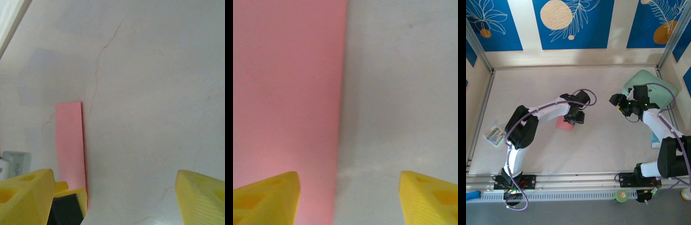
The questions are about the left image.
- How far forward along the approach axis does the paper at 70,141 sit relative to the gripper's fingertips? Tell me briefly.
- 0.223 m ahead.
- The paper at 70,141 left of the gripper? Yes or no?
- yes
